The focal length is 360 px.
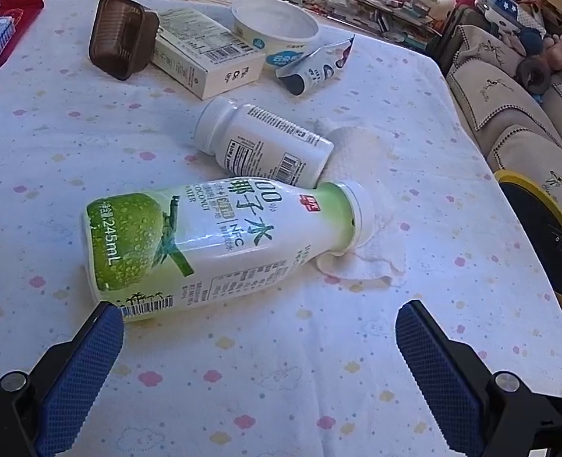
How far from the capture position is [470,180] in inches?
12.99

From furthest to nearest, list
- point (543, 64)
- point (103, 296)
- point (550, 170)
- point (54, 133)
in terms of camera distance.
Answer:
point (543, 64) > point (550, 170) > point (54, 133) > point (103, 296)

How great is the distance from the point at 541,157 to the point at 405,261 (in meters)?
1.338

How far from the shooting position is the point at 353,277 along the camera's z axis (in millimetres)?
210

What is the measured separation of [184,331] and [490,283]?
23.0 centimetres

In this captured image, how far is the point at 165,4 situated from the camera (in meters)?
0.341

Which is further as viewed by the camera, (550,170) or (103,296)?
(550,170)

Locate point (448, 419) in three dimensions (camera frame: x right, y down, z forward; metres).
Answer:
(0.043, 0.048, 0.074)

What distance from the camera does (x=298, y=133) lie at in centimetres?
21.0

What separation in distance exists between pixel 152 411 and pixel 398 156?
27.7cm

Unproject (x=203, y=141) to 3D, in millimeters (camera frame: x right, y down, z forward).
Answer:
(-49, -55, 219)

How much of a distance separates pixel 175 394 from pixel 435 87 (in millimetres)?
474

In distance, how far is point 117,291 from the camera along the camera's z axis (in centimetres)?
12.7

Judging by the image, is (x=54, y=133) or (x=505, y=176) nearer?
(x=54, y=133)

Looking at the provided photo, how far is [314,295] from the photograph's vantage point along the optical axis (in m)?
0.202

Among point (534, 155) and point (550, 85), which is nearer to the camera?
point (534, 155)

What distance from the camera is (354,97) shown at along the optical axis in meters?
0.355

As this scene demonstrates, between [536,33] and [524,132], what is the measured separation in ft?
3.603

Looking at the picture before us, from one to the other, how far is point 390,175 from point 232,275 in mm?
187

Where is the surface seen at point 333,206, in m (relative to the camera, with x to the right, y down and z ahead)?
(0.028, -0.011, 0.187)

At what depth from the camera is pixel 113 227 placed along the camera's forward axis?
0.133 meters

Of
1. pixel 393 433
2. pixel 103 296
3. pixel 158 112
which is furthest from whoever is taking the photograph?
pixel 158 112

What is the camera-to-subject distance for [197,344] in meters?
0.166
